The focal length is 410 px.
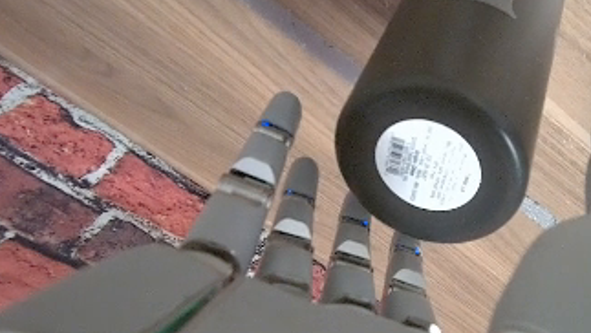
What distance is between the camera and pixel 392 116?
133 mm

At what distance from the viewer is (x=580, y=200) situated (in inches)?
11.42

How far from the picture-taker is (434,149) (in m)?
0.13

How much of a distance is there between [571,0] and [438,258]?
27.4 centimetres

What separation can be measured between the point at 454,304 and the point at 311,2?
1.138 ft

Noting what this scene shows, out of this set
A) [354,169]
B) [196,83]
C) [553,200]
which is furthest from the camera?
[196,83]

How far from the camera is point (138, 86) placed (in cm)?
48.0

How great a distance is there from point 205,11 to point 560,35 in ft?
0.90

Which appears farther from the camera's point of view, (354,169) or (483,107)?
(354,169)

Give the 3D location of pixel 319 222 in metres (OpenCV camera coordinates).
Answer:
(0.030, 0.060, 0.480)

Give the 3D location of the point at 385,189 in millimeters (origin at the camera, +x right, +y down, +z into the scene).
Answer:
(34, 8, 153)

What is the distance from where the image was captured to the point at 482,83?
0.12 meters

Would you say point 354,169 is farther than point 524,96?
Yes

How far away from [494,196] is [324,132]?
267 mm

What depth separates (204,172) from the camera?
0.52 m

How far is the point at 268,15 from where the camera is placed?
344mm

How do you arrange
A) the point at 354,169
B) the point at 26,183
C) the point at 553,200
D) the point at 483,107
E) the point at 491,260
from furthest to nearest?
the point at 26,183 → the point at 491,260 → the point at 553,200 → the point at 354,169 → the point at 483,107

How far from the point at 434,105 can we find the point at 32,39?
49.4 cm

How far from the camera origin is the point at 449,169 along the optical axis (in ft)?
0.44

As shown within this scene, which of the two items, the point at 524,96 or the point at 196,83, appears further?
the point at 196,83

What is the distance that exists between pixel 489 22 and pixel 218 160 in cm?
38.9

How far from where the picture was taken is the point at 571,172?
28.1 cm

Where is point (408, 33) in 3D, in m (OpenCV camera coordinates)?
(0.041, -0.044, 0.144)
